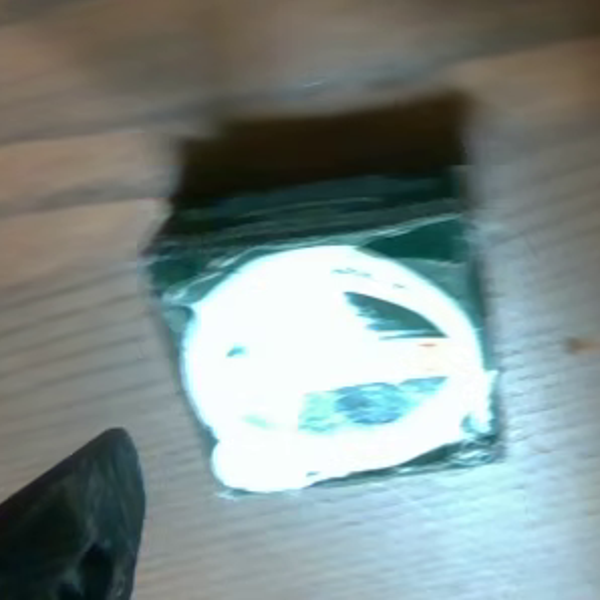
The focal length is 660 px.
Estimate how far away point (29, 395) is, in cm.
15.8
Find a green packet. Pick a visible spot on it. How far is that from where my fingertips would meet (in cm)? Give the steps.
Where the fingertips would meet: at (387, 475), depth ≈ 9.5 cm
Green packet: at (317, 274), depth ≈ 11.5 cm
Ahead = object depth - fingertip depth = 11.5 - 9.5 = 2.0 cm
Right of the fingertips ≈ -1.2 cm
Down from the fingertips ≈ -2.8 cm
Distance = √(ahead² + right² + down²) = √(2.0² + (-1.2)² + (-2.8)²) = 3.6 cm
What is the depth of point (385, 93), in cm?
12.9
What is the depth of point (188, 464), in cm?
16.9
